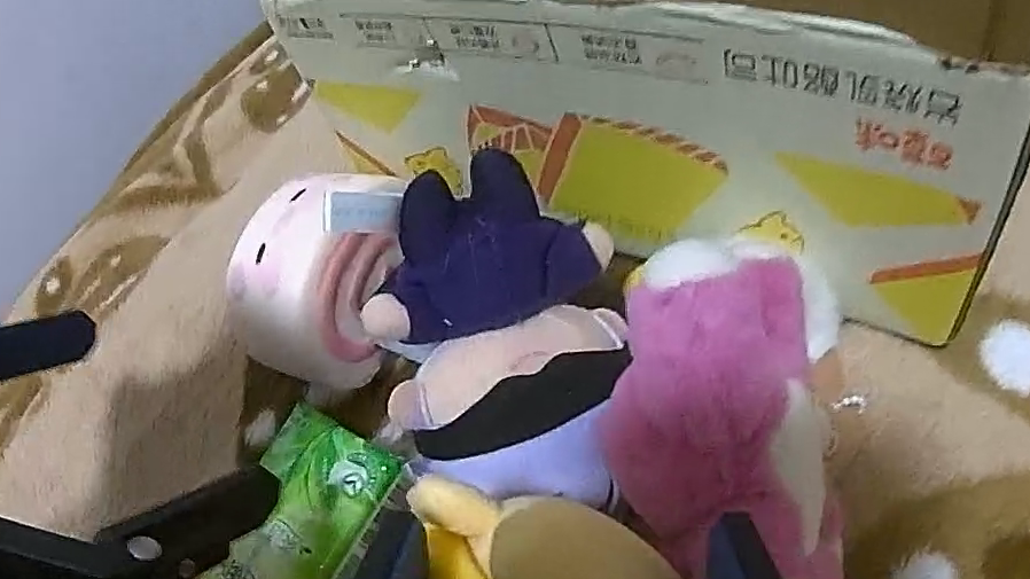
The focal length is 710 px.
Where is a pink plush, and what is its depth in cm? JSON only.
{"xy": [707, 422], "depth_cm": 13.6}
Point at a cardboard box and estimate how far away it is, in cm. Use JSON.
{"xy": [789, 34], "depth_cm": 13.9}
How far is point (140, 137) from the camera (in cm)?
103.9
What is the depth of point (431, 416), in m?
0.185
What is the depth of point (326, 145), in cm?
34.7
